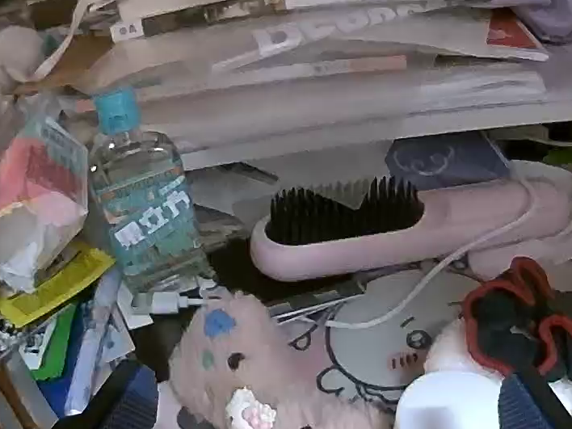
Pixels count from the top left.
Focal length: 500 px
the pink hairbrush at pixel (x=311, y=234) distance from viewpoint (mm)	260
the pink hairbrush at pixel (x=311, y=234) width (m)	0.044
